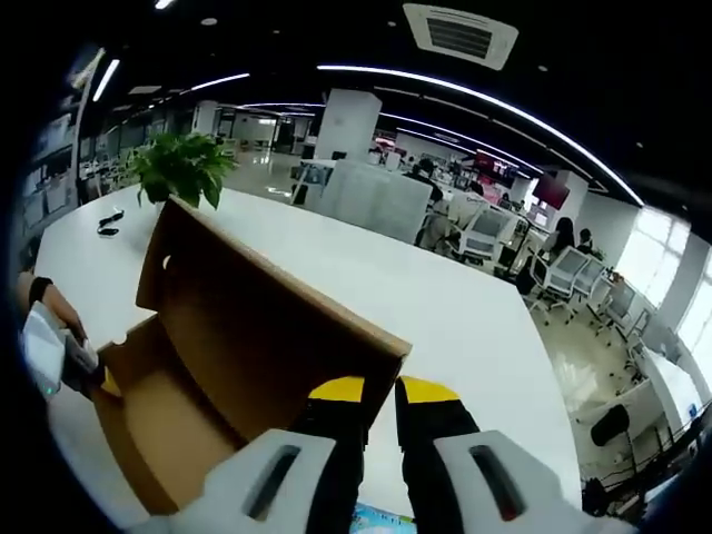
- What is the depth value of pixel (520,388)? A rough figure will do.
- 38 cm
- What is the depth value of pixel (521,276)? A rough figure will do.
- 268 cm
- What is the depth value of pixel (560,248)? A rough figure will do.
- 199 cm
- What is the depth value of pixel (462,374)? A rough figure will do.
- 40 cm
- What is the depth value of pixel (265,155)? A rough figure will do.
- 495 cm
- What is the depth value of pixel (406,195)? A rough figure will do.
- 96 cm
